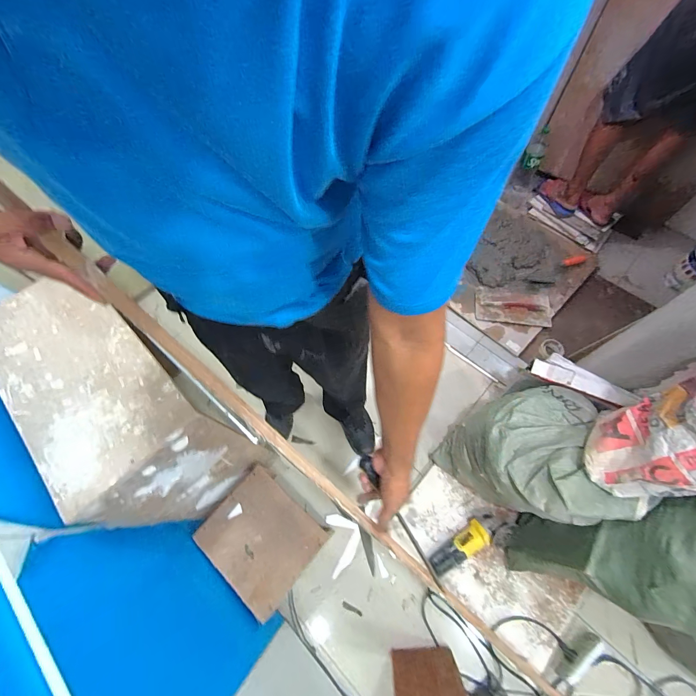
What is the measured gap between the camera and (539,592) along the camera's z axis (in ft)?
3.289

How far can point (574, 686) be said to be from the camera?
91.2 cm

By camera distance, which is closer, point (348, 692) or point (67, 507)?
point (67, 507)

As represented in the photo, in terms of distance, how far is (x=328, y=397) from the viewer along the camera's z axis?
3.837 feet

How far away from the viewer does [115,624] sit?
567 millimetres

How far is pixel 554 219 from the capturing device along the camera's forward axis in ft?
5.257

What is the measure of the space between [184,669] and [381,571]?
644 millimetres

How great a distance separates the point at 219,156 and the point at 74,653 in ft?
2.275

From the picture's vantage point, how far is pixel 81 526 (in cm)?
61.8

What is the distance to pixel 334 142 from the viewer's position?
0.542 ft

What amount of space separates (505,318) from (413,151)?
1.386 m

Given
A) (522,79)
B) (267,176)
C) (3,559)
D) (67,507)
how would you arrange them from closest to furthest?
(522,79), (267,176), (3,559), (67,507)

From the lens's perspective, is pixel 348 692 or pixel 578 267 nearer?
pixel 348 692

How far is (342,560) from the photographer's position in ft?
3.520

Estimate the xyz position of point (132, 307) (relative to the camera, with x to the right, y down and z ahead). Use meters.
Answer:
(-0.264, -0.049, 0.395)

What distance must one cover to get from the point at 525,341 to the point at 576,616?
921 millimetres

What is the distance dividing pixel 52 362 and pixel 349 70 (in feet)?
2.998

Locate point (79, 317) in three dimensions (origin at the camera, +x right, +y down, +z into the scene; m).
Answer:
(-0.646, -0.073, 0.775)

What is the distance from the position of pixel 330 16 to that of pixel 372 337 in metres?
0.275

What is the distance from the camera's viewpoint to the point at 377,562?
3.548 ft

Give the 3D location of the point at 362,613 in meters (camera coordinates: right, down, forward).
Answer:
(0.047, 0.842, 1.022)

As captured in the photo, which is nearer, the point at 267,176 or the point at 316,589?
the point at 267,176

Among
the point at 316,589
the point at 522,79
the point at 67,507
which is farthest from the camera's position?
the point at 316,589
